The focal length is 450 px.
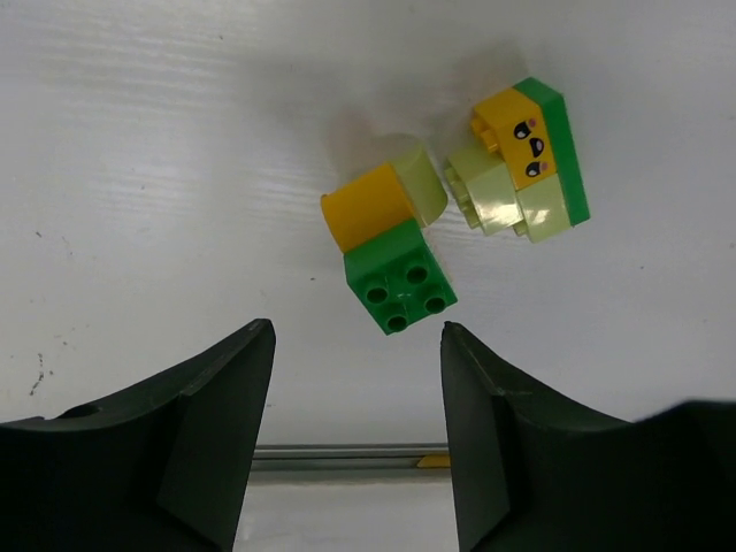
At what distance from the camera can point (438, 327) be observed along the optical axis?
0.947ft

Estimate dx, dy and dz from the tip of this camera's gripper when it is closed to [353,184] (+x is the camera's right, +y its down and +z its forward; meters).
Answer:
(0.000, -0.056, 0.035)

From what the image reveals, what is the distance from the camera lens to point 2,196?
0.687 feet

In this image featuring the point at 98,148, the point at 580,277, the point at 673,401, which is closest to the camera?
the point at 98,148

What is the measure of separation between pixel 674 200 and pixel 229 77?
243 mm

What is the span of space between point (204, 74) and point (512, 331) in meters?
0.231

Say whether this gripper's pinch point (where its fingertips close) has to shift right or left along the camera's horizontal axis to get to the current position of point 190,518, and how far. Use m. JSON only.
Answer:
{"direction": "left", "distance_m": 0.026}

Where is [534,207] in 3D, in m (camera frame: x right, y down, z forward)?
(0.077, -0.034, 0.209)

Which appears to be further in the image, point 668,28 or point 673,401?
point 673,401

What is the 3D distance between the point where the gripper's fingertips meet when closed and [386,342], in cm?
14.5

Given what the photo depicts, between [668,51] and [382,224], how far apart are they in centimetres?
15.9

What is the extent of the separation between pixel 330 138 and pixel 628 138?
151 millimetres

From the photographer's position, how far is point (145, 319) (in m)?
0.260

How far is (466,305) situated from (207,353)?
0.652ft

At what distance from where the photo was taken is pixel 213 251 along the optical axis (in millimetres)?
239

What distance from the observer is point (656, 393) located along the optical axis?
35.7cm

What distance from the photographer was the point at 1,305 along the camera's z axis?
24.4cm

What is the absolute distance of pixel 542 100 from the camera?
0.186 m

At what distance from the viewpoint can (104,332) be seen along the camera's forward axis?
262mm

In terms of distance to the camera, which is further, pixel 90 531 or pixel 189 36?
pixel 189 36

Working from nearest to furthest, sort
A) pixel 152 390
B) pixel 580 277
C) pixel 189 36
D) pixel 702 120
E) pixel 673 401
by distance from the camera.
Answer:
pixel 152 390
pixel 189 36
pixel 702 120
pixel 580 277
pixel 673 401

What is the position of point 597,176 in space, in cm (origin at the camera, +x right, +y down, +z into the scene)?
(12.2, -5.5, 23.8)

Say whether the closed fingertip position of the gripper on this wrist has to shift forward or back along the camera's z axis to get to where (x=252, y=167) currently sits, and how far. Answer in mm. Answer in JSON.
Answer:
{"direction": "forward", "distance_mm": 65}

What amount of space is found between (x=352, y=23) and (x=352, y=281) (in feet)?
0.355

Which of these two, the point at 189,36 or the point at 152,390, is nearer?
the point at 152,390

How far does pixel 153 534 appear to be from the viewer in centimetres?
7.2

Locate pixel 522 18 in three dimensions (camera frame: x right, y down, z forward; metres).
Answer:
(0.066, -0.111, 0.190)
